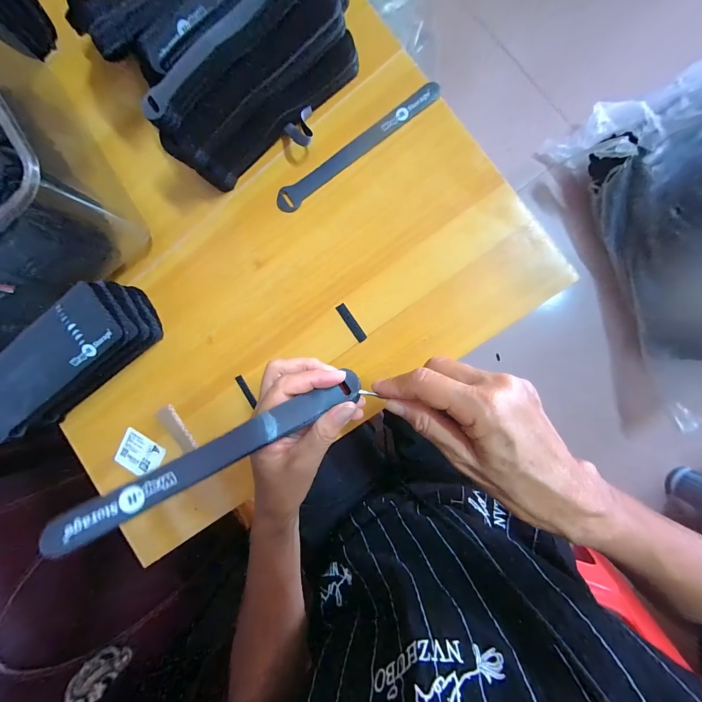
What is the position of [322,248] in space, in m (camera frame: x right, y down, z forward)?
(-0.032, -0.115, 0.336)

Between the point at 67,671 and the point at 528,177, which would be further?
the point at 528,177

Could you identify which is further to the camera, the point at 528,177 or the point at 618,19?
the point at 618,19

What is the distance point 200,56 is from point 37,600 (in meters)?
0.61

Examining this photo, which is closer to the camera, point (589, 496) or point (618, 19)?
point (589, 496)

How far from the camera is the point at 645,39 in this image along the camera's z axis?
86.9 cm

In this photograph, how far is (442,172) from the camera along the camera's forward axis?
30.8 cm

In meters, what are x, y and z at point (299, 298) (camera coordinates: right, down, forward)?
(-0.058, -0.059, 0.341)

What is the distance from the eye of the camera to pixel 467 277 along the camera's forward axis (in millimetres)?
310

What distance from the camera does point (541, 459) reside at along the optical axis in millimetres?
169

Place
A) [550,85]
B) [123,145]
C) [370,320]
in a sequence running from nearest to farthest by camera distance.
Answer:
[370,320], [123,145], [550,85]

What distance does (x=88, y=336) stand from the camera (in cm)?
31.8

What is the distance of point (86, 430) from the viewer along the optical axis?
390 mm

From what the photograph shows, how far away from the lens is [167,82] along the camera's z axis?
27.4 centimetres

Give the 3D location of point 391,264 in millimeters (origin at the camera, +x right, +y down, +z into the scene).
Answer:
(44, -94, 326)

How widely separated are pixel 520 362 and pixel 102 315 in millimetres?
960

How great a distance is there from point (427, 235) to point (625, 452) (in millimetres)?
845

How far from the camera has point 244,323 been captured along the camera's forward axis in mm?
352

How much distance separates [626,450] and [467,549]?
768 mm

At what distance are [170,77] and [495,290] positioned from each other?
1.200 feet

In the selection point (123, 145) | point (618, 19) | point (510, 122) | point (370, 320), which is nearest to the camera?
point (370, 320)

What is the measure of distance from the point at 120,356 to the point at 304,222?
26.2 centimetres

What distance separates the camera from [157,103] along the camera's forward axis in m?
0.28
